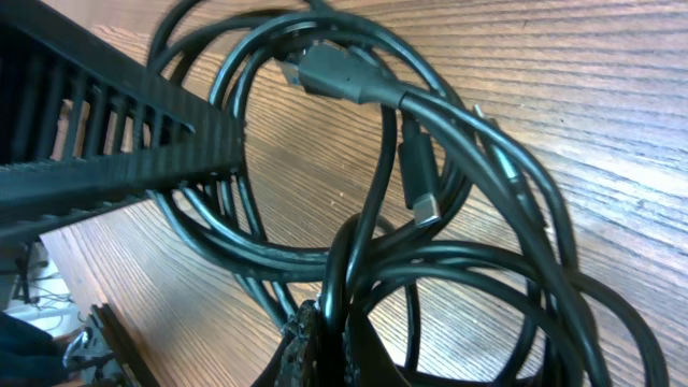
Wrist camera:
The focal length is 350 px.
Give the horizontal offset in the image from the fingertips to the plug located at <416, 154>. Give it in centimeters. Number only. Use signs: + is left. -2.3
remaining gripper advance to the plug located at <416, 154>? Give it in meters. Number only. 0.030
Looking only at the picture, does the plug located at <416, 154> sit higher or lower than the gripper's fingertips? higher
